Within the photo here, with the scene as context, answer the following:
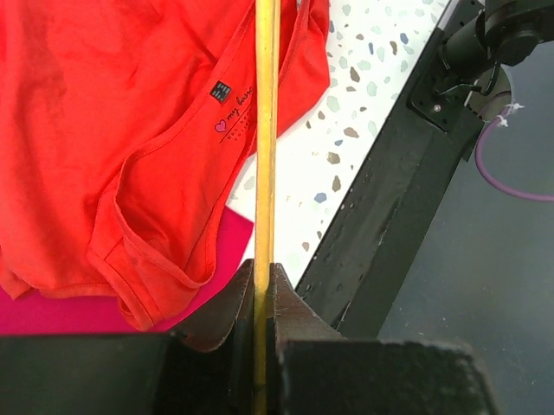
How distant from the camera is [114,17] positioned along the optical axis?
0.299 meters

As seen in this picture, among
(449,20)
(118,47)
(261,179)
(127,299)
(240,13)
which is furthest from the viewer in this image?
(449,20)

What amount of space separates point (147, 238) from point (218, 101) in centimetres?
15.0

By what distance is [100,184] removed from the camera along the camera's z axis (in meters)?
0.286

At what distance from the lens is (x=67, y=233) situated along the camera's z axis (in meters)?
0.277

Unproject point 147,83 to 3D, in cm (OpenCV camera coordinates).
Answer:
(-13.2, -12.4, 32.8)

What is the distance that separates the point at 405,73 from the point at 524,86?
194 mm

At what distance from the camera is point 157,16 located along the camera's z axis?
0.331 metres

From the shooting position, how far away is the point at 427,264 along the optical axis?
41.2 centimetres

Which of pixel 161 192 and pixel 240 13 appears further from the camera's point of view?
pixel 240 13

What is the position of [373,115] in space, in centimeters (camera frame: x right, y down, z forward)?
(11.2, -11.7, 41.6)

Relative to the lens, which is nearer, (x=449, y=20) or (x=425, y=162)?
(x=425, y=162)

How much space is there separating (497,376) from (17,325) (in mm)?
529

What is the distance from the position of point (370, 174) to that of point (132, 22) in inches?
11.63

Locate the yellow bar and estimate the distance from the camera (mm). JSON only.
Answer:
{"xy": [266, 130], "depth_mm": 116}

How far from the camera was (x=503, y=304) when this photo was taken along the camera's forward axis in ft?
1.430

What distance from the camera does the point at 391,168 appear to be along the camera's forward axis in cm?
41.2

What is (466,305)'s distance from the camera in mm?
422
